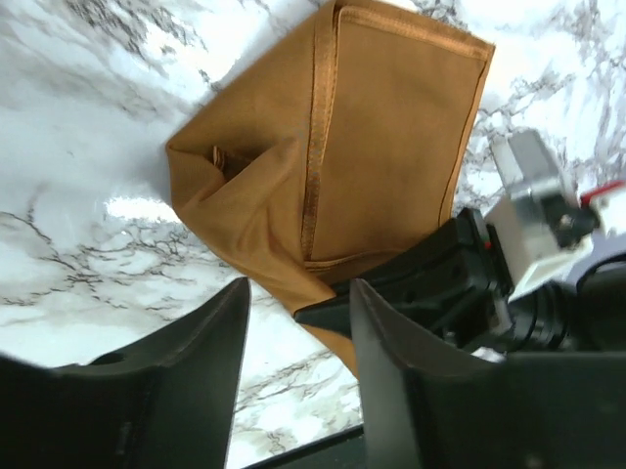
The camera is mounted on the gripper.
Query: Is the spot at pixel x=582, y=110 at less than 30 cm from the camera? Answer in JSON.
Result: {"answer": false}
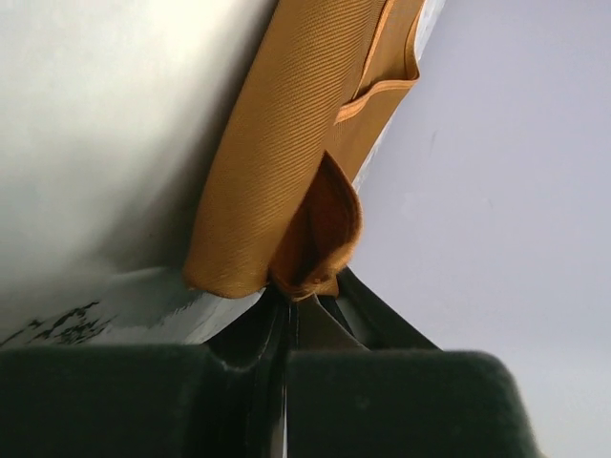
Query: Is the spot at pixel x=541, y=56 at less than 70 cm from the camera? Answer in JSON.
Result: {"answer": true}
